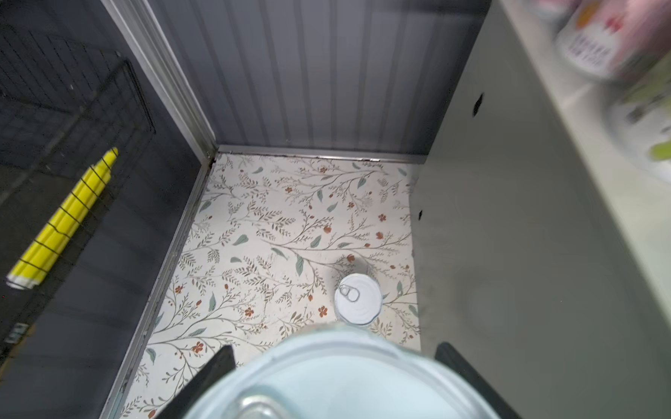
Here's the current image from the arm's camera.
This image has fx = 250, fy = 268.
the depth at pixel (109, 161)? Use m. 0.233 meters from the camera.
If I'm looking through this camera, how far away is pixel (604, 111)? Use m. 0.166 meters.
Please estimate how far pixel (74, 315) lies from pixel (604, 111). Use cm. Roughly 61.2 centimeters.
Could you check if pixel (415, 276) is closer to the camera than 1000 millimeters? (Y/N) Y
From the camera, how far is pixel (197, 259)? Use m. 0.486 meters from the camera.
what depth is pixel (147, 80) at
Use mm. Estimated at 473 millimeters.
